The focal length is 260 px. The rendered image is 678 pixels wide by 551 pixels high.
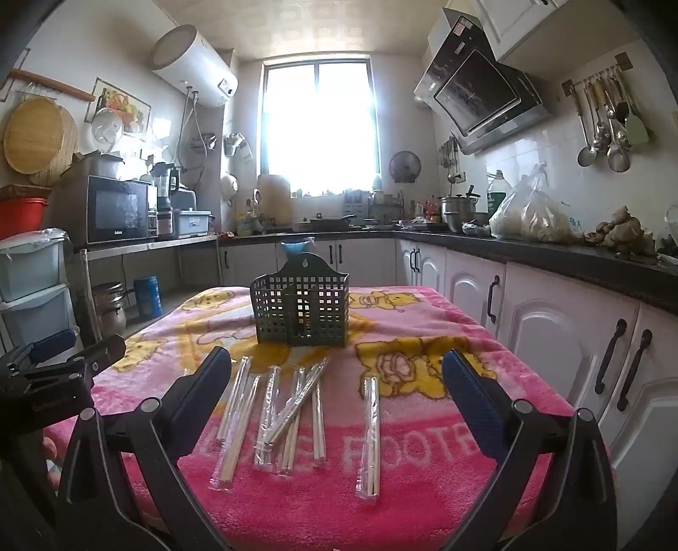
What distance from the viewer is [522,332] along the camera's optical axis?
0.471m

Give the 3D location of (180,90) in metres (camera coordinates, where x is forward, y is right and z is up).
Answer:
(1.304, -1.184, 1.426)

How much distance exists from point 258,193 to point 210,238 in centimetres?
60.6

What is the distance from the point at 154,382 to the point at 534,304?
72.4 centimetres

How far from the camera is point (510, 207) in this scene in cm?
60.5

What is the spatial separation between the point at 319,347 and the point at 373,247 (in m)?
1.364

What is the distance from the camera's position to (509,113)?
0.864 metres

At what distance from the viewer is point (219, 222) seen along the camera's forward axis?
1.949m

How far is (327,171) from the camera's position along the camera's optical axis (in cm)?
226.9

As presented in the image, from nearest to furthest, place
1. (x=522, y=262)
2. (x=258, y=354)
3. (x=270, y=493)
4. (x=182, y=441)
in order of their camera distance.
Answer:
(x=182, y=441)
(x=270, y=493)
(x=258, y=354)
(x=522, y=262)

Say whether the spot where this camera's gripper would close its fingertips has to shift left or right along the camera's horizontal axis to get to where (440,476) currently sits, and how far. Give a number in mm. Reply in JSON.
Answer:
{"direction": "right", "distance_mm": 90}

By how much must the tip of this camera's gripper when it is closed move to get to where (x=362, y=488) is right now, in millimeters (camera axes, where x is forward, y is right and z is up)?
(34, 20, -137)

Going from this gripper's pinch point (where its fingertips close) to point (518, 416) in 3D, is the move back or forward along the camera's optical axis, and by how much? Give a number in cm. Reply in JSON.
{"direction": "back", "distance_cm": 7.2}

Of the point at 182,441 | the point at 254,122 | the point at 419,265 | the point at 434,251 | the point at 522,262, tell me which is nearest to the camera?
the point at 182,441

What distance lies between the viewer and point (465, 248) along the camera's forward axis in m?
0.740

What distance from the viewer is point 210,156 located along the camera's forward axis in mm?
1833

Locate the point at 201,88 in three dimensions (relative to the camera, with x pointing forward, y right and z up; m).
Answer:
(1.364, -1.022, 1.433)

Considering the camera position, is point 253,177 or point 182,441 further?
point 253,177

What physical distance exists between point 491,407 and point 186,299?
160.9 cm

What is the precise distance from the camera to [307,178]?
7.486 ft

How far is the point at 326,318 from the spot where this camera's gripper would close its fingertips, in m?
0.321

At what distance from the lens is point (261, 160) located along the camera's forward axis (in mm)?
2252

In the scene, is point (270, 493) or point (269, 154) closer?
point (270, 493)

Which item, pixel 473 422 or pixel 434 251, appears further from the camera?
pixel 434 251

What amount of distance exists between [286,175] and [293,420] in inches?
89.91

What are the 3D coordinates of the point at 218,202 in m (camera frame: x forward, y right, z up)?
(1.919, -0.976, 0.630)

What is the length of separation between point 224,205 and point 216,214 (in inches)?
5.21
